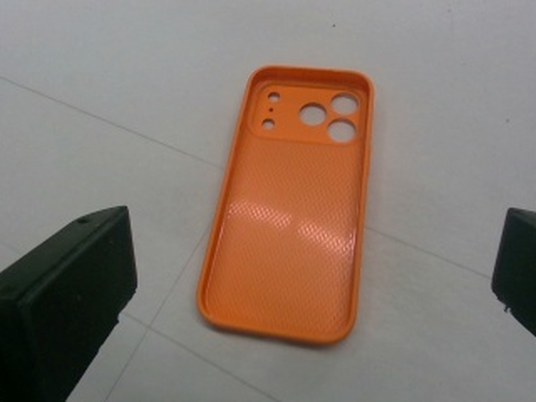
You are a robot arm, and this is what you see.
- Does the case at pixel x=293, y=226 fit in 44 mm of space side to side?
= no
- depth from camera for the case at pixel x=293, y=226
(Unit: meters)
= 0.194
